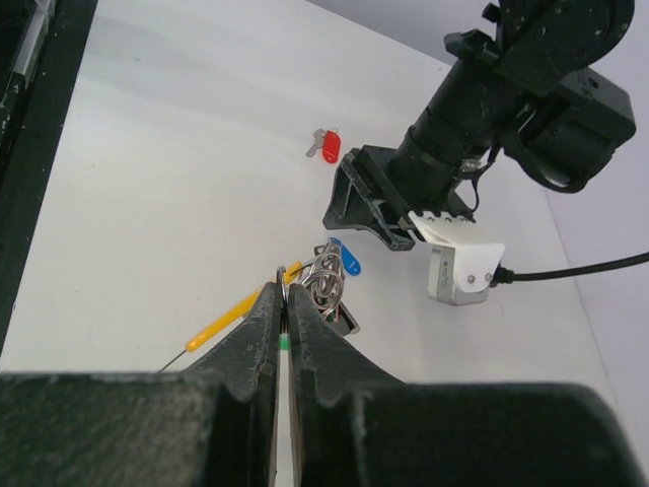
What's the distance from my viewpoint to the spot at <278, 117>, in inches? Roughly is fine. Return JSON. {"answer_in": 20}
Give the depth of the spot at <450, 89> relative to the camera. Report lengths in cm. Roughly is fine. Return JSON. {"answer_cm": 30}
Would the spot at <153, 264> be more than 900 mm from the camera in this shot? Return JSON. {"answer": false}
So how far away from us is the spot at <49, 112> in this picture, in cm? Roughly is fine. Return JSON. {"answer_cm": 38}
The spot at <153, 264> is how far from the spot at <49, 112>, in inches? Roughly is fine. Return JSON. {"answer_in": 7}
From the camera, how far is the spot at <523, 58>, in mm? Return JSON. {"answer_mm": 257}
